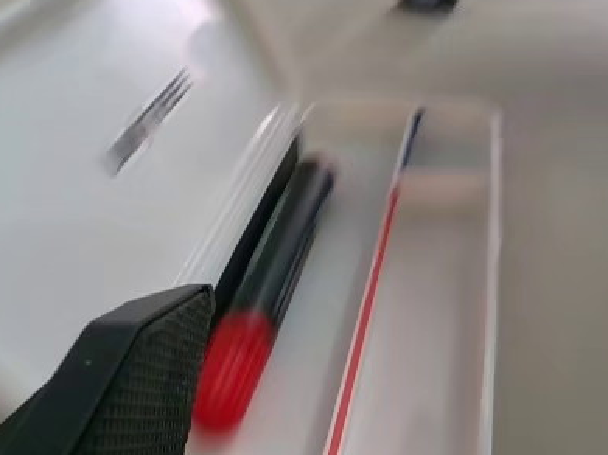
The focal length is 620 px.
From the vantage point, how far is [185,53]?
0.222 meters

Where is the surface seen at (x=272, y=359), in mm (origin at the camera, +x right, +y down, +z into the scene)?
(-10, 41, 192)

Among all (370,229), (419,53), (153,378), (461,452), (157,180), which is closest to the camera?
(153,378)

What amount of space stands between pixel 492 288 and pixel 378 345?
1.82 inches

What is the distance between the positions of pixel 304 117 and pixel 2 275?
0.154m

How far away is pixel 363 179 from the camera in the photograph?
0.864 ft

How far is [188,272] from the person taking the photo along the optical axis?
193 mm

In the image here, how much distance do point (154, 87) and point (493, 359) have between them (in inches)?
5.39

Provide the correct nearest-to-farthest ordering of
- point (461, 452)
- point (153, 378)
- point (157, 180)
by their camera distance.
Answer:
point (153, 378) < point (461, 452) < point (157, 180)

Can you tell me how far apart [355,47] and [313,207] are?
19.4cm

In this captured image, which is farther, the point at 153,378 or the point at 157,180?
the point at 157,180

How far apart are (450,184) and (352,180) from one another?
1.64 inches

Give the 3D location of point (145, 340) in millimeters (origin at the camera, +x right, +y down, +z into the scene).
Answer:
(-19, 14, 76)

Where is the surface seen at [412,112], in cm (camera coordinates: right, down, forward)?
(5.1, -5.4, 28.5)

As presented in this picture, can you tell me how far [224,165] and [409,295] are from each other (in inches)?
3.12

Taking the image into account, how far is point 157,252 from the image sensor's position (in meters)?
0.185

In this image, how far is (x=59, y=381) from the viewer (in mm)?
68

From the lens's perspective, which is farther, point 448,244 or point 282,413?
point 448,244

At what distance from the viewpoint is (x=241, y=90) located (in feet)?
0.798

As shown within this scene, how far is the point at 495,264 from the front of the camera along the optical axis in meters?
0.212

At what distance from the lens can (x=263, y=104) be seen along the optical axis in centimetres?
25.1

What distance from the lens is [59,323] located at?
152 millimetres
